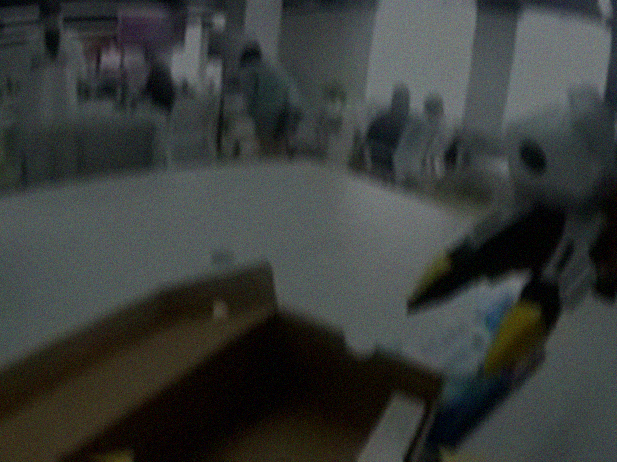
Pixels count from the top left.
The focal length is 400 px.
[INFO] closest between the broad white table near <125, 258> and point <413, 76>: broad white table near <125, 258>
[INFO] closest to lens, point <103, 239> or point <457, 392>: point <457, 392>
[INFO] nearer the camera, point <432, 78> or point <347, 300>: point <347, 300>
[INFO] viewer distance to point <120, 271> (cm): 52.6
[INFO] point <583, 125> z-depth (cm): 21.1
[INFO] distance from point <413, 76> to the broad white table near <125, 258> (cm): 545.1
